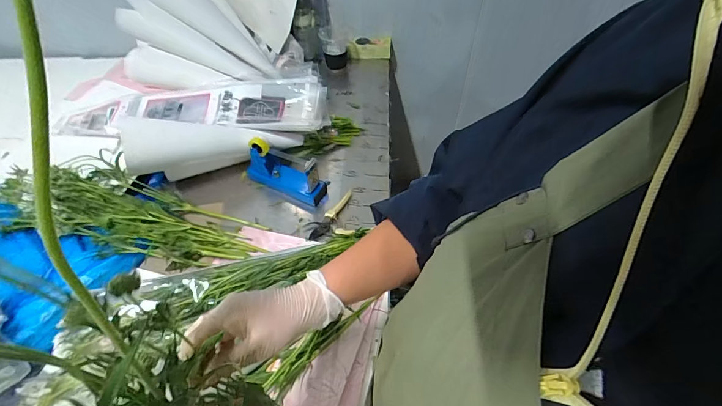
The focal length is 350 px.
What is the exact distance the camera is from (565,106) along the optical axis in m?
0.222

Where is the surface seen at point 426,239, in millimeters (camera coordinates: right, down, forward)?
(70, 40, 375)

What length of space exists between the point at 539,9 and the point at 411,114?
0.461m

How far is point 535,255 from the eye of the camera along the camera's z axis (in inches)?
7.97

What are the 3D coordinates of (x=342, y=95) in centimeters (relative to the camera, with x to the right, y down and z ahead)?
(-5.0, -28.5, 93.0)

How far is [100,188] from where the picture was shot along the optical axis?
30.34 inches

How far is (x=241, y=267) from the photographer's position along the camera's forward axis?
661 mm

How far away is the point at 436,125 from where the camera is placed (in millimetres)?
1230

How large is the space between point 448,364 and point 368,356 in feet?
1.386

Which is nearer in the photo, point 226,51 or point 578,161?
point 578,161

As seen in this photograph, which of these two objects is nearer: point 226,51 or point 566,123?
point 566,123

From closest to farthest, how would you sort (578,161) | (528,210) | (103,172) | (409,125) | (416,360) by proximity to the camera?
(578,161) < (528,210) < (416,360) < (103,172) < (409,125)

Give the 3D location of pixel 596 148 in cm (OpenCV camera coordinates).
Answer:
(12.6, -2.9, 18.8)

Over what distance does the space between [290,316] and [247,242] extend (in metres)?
0.434

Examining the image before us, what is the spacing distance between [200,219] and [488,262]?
2.375ft

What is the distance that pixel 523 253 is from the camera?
0.209 m

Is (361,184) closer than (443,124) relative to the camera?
Yes

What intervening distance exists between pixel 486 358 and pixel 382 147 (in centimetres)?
70.3

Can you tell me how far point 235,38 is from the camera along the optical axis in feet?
2.863

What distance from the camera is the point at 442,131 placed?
4.130ft

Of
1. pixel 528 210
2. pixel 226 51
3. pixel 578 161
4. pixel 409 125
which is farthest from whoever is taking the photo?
pixel 409 125

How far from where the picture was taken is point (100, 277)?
0.673m

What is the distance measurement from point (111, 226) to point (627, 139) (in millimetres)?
839
